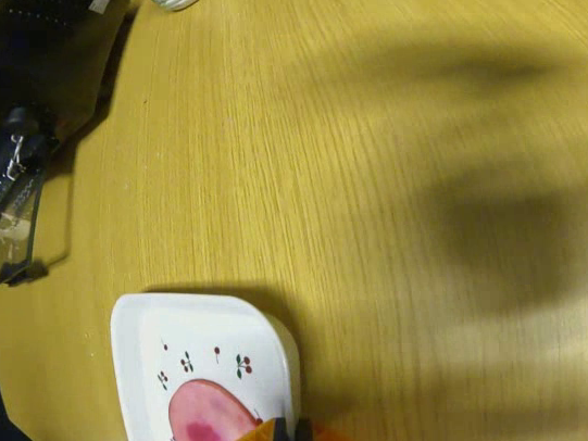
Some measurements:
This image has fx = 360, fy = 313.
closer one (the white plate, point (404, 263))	point (404, 263)
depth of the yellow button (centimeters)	Not in this picture.
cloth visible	N.
